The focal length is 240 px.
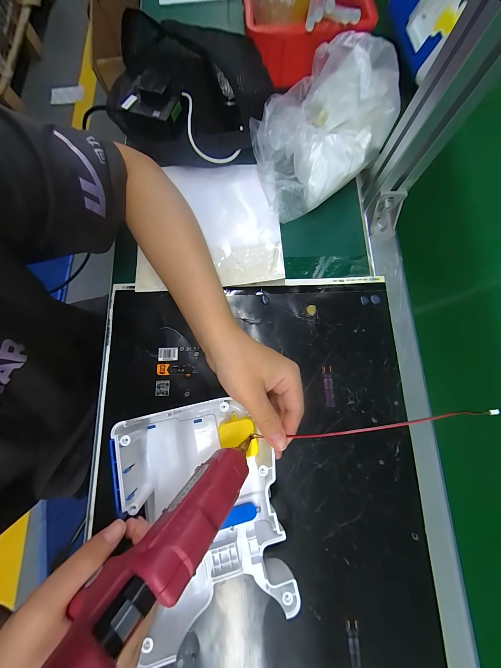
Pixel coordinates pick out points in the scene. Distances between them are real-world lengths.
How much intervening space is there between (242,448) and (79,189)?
0.921 ft

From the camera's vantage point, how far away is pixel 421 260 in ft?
2.25

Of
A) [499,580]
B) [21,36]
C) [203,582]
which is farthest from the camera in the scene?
[21,36]

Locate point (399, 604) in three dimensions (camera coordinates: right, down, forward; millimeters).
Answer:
(151, 275, 241)

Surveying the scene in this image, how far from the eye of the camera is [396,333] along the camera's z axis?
29.5cm

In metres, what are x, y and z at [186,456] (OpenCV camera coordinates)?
(-0.069, 0.131, 0.255)

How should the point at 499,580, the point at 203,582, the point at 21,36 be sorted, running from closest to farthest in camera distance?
the point at 203,582 → the point at 499,580 → the point at 21,36

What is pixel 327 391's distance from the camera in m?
0.29

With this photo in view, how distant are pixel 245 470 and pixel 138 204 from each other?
28.7cm

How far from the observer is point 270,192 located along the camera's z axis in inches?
12.80

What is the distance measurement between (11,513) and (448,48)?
0.61 metres

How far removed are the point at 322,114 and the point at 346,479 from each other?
18.16 inches

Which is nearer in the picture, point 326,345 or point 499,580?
point 326,345

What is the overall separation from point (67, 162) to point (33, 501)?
0.38 metres

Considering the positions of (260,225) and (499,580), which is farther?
(499,580)

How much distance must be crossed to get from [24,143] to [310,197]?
0.28 meters

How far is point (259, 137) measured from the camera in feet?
1.05

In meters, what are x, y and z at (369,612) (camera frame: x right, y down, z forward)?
(0.121, 0.282, 0.240)

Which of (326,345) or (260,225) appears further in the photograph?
(260,225)

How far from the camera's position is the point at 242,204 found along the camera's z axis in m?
0.34

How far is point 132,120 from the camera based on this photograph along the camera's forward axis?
354 mm

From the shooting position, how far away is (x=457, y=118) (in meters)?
0.22

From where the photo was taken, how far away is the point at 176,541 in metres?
0.14
